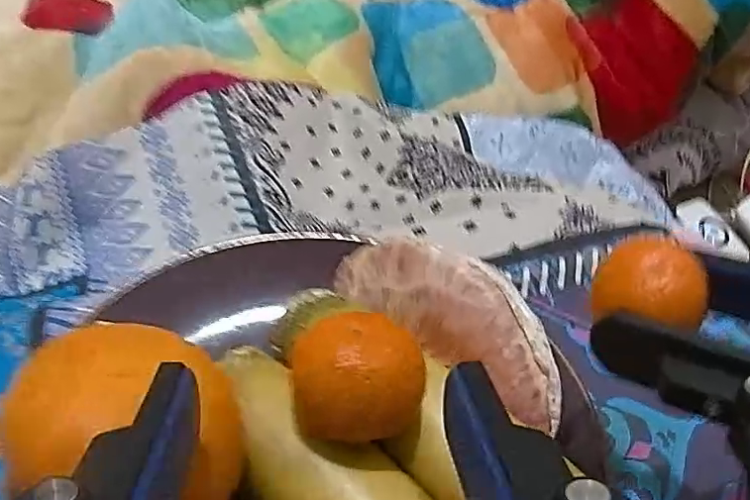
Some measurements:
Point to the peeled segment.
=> (452, 322)
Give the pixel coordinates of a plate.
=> (212, 293)
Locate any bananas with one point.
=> (353, 474)
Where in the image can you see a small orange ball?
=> (648, 281)
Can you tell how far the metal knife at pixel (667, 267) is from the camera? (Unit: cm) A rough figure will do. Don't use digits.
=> not in view
